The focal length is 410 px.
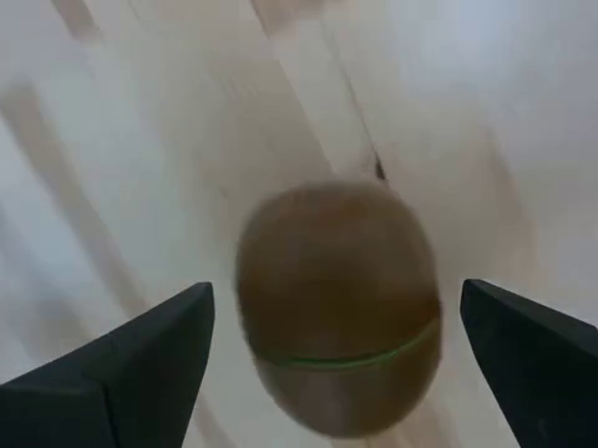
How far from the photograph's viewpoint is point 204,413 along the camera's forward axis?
5.89 inches

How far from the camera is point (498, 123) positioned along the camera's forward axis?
11.6 cm

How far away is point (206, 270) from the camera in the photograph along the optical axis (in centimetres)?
13.6

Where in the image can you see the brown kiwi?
[338,326]

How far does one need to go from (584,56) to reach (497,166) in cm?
3.6

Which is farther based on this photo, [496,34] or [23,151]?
[23,151]

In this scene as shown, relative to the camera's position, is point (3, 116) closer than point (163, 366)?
No

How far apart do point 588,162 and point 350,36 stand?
78mm

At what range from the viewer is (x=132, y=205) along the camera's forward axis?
0.133 m

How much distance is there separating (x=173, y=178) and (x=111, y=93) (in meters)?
0.032

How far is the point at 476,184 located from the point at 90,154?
0.398 ft

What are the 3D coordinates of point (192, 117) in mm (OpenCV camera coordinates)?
(-33, -33, 125)

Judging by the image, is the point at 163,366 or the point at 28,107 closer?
the point at 163,366

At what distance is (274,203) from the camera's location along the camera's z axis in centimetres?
12.8

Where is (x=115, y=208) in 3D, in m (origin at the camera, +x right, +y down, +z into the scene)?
(-0.061, -0.005, 0.134)

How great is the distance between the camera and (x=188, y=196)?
0.428ft

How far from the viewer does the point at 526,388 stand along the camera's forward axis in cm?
7.9

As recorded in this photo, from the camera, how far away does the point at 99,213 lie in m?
0.135
